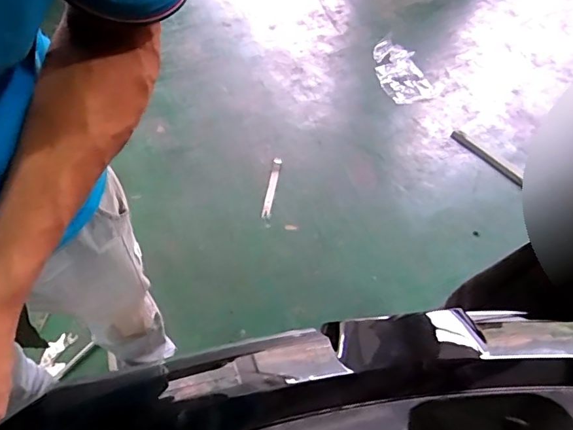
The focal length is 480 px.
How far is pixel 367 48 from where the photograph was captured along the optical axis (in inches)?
70.38

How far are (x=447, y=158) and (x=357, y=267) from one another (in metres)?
0.494

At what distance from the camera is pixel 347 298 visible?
1290mm

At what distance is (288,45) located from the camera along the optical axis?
6.005ft

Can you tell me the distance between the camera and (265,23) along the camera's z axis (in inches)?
74.43

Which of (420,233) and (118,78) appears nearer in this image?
(118,78)

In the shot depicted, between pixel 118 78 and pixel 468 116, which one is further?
pixel 468 116

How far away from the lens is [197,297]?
1.307 meters

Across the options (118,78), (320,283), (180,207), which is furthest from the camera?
(180,207)

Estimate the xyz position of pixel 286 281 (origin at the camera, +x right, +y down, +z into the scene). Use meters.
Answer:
(0.001, 0.180, 1.323)

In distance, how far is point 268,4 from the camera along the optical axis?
2.021 meters

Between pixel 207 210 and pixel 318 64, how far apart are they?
71.3 centimetres

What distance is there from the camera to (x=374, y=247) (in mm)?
1367

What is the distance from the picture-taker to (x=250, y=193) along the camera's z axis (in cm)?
148.6

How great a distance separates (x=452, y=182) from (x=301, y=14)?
36.19 inches

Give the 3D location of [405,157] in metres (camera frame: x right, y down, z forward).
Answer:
(0.385, -0.187, 1.566)

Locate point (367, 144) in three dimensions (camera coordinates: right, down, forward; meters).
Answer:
(0.268, -0.234, 1.605)

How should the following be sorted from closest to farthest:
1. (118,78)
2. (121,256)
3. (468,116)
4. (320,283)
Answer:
1. (118,78)
2. (121,256)
3. (320,283)
4. (468,116)

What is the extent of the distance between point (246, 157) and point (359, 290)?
565 mm

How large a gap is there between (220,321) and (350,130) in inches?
30.26

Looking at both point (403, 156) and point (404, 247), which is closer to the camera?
point (404, 247)

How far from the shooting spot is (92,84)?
35.1cm

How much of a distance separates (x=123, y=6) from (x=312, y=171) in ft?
4.052
